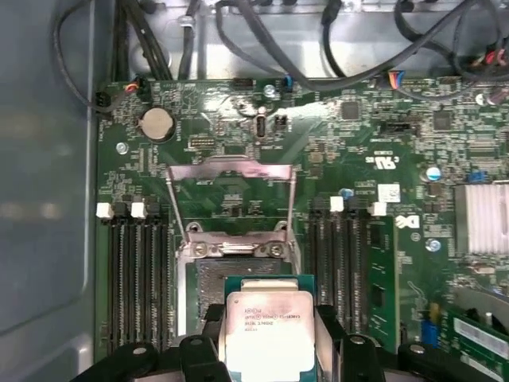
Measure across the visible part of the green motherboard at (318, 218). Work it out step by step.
Real size ≈ 21.1 cm
Edges: (111, 218), (455, 218)
Size in the image = 455 - 111 = 344 px
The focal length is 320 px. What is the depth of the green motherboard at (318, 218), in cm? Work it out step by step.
Distance = focal length * real size / size in the image = 320 * 21.1 / 344 = 19.6 cm
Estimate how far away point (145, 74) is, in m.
0.220
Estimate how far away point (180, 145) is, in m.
0.201
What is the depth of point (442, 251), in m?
0.194
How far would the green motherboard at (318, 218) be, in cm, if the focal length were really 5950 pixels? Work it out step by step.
Distance = focal length * real size / size in the image = 5950 * 21.1 / 344 = 365.0 cm
